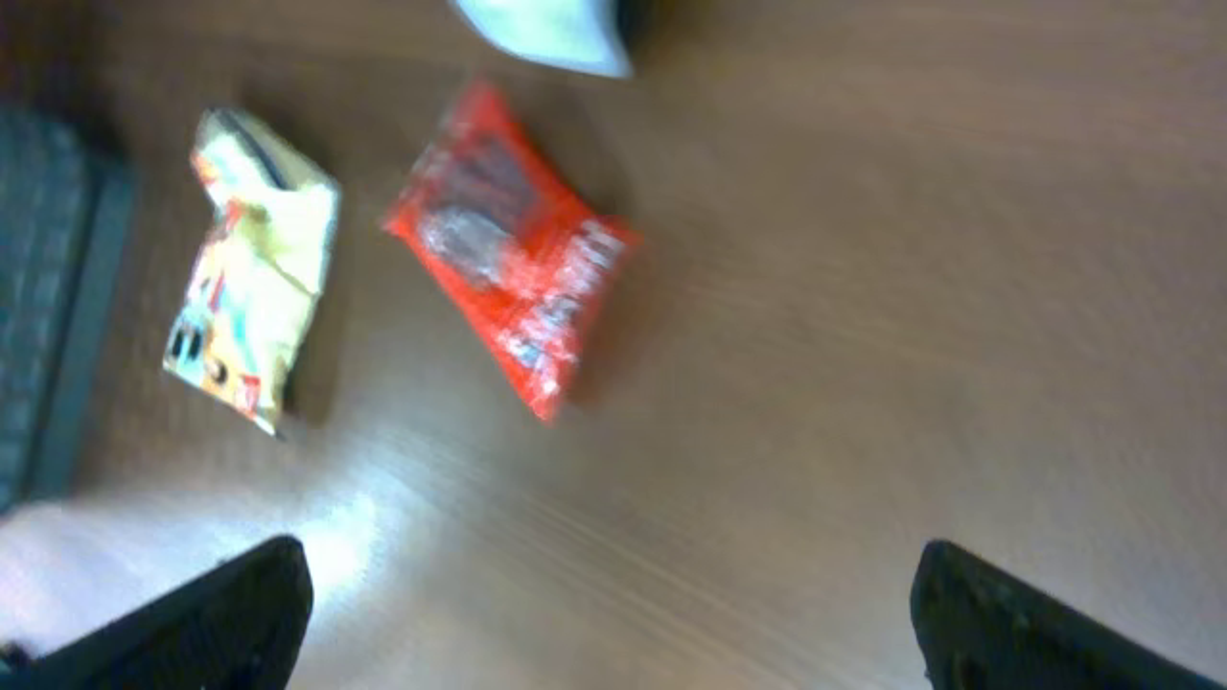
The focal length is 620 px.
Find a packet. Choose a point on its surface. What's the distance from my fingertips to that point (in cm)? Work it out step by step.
Where the fingertips would meet: pixel (606, 571), depth ~ 9.5 cm
Packet: pixel (265, 250), depth ~ 41.8 cm
Ahead = object depth - fingertip depth = 41.8 - 9.5 = 32.3 cm
Right of the fingertips ~ -23.1 cm
Down from the fingertips ~ -9.7 cm
Distance = sqrt(ahead**2 + right**2 + down**2) = sqrt(32.3**2 + (-23.1)**2 + (-9.7)**2) = 40.9 cm
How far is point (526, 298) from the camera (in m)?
0.340
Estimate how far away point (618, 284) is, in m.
0.344
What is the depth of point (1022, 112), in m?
0.265
